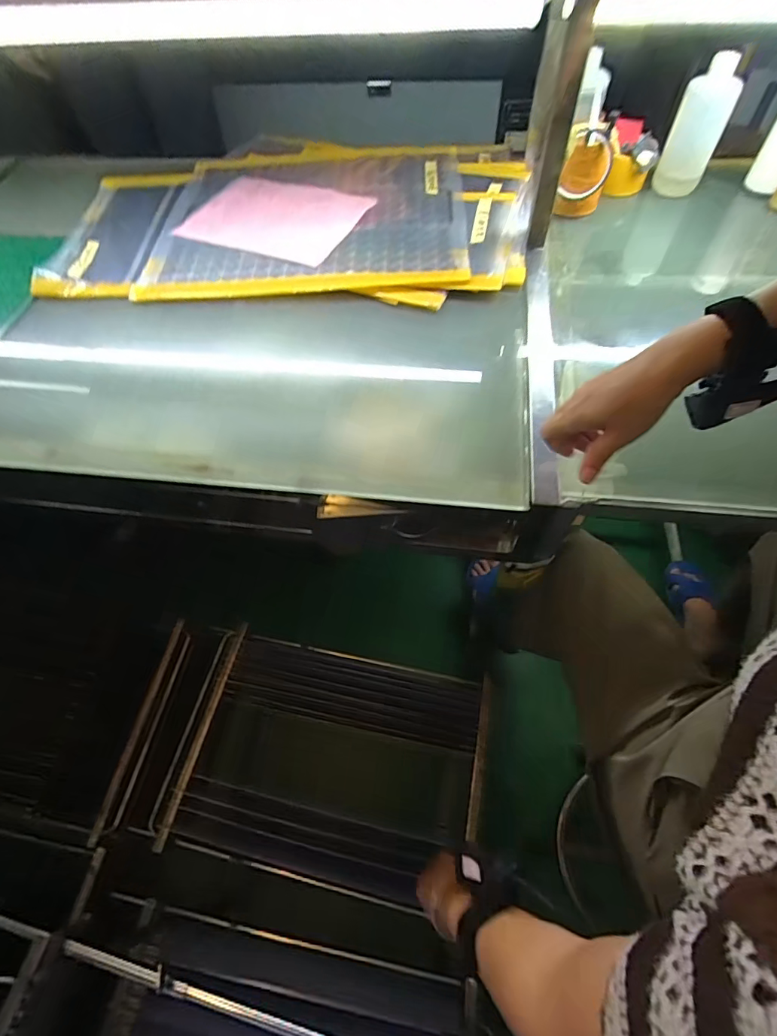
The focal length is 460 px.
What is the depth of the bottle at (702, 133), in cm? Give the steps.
Edges: (730, 49), (666, 197)
Actual size ~ 27.1 cm
Size in the image = sqrt((730 - 666)**2 + (197 - 49)**2) = 161 px
Distance from the camera = focal length * actual size / size in the image = 460 * 27.1 / 161 = 77.4 cm
